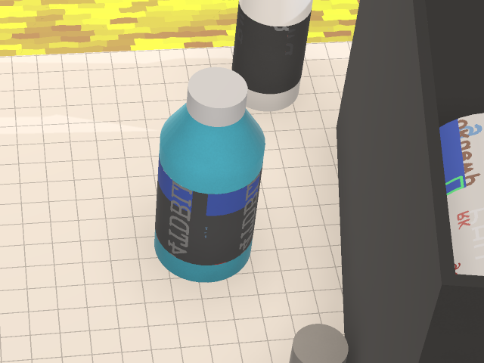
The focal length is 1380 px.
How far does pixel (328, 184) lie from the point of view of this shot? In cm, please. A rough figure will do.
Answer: Somewhere near 82 cm.
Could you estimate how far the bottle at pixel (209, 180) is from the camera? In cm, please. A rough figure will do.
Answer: I'd estimate 70 cm.
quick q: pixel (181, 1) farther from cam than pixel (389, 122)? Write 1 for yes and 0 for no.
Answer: 1
